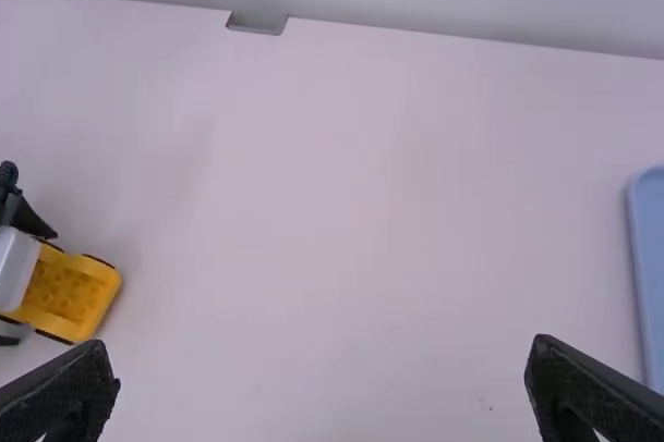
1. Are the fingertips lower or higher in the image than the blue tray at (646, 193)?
lower
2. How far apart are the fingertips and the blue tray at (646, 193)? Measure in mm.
355 mm
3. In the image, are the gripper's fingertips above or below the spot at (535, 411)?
above
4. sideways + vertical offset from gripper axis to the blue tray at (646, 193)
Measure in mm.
258 mm right, 64 mm down
